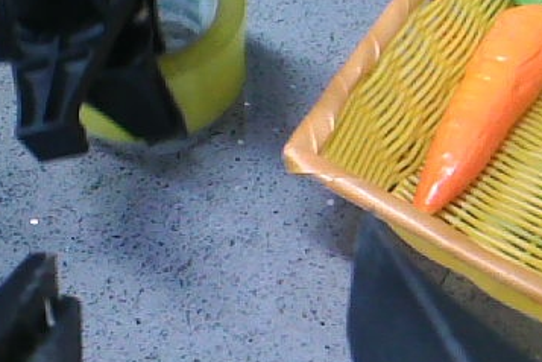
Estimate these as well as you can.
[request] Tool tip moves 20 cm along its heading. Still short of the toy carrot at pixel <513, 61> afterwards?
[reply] yes
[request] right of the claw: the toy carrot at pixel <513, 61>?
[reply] yes
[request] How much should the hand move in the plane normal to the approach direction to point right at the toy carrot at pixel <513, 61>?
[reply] right by 15.3 cm, down by 4.3 cm
